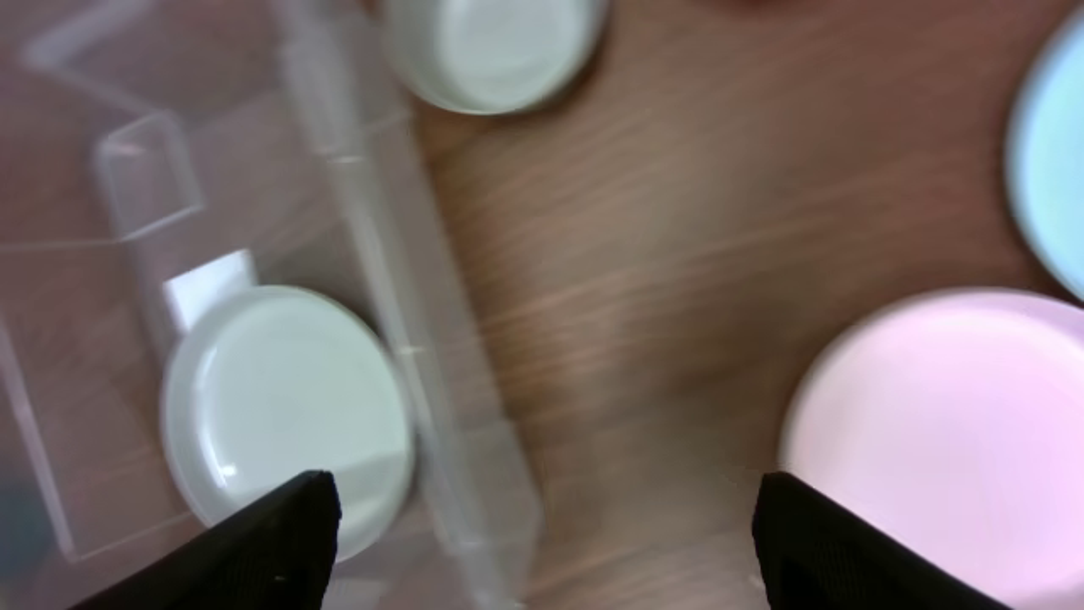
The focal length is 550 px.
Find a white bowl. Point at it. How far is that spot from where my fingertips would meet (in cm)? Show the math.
Where the fingertips would meet: at (535, 504), depth ≈ 9.5 cm
White bowl: at (486, 53), depth ≈ 33.8 cm
Ahead = object depth − fingertip depth = 33.8 − 9.5 = 24.3 cm
Right of the fingertips ≈ -3.1 cm
Down from the fingertips ≈ -18.9 cm
Distance = √(ahead² + right² + down²) = √(24.3² + (-3.1)² + (-18.9)²) = 30.9 cm
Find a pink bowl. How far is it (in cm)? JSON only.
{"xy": [935, 429], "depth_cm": 29.7}
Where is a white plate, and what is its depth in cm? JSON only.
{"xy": [283, 405], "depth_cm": 37.1}
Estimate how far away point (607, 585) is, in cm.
34.4
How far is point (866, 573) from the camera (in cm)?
6.3
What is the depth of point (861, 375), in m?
0.30
